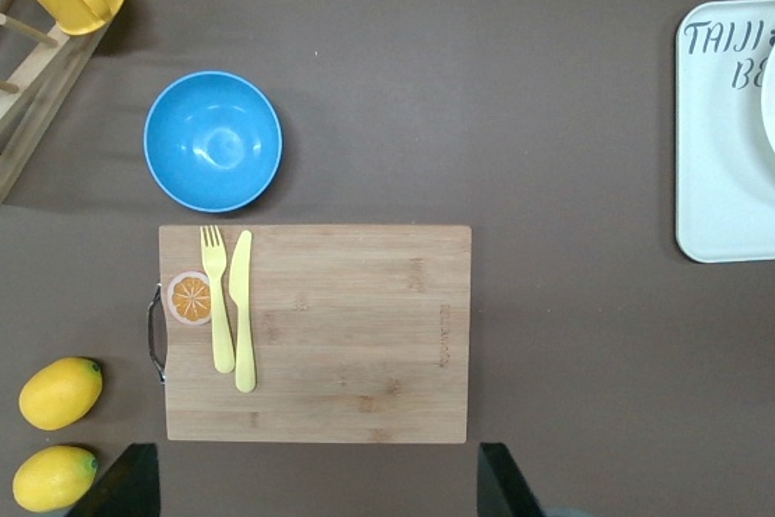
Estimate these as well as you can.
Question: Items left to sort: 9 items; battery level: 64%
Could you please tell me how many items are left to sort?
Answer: There are 9 items left to sort.

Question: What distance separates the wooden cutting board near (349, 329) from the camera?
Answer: approximately 22.7 in

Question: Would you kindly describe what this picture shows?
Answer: A grey surface seen from above holds a wooden board with a yellow fork, a yellow knife and a citrus slice on it, with a blue bowl, two lemons, a pale tray and part of a wooden rack around it.

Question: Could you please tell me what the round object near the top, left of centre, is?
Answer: A blue bowl

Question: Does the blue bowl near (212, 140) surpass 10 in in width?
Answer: nope

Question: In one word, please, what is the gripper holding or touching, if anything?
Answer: Nothing

